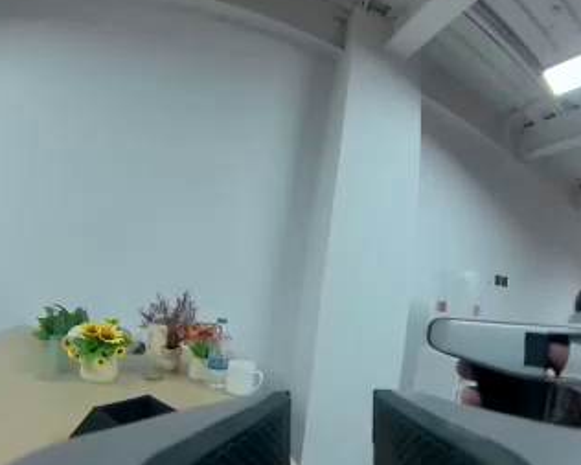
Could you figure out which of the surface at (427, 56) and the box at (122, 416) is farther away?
The surface at (427, 56)
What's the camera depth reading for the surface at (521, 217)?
Approx. 224 cm
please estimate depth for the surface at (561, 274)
Approx. 250 cm
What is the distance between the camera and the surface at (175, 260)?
Approx. 127 cm
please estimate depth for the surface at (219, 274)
Approx. 133 cm
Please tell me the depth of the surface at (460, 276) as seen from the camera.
Approx. 133 cm
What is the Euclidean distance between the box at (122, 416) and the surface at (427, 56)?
Approx. 280 cm
